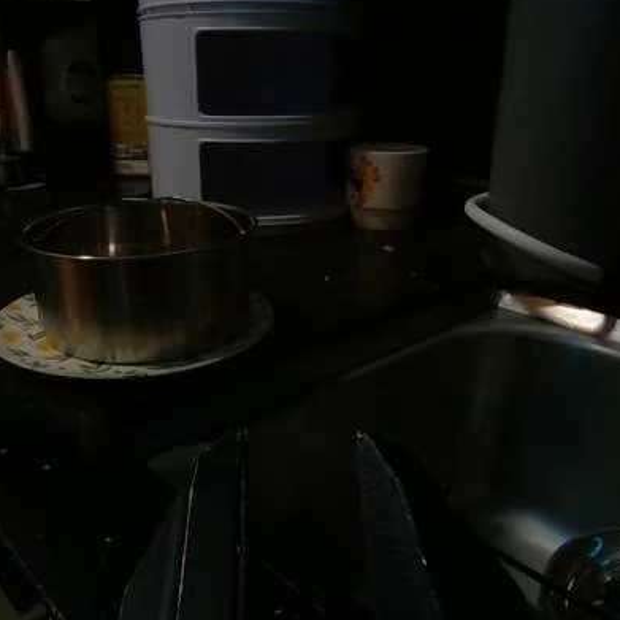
Before I do anything, I need to know how wide the cup is. (in inches) Just the number. -> 3.1
